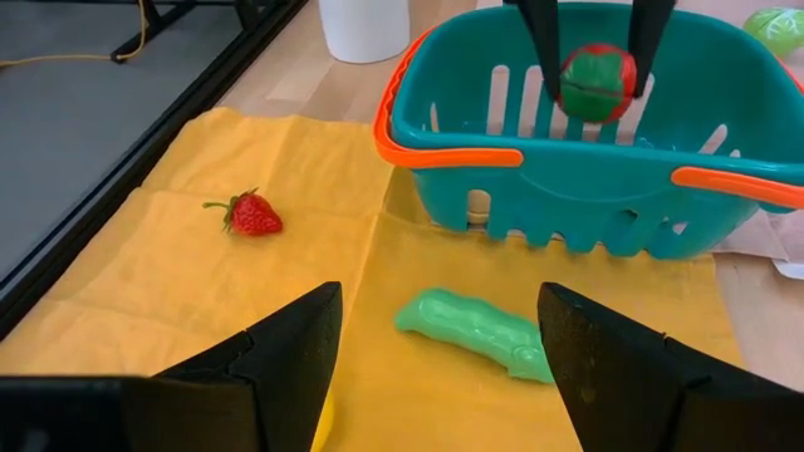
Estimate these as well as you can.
Held up as a printed transparency and seen from its printed side, which side of the green pea pod near column 456, row 319 would the small strawberry near column 253, row 219 be on, left or right?
Left.
In a horizontally flipped copy of this photo, which side would the green pea pod near column 456, row 319 be on compared with the small strawberry near column 253, row 219, left or right?
Left.
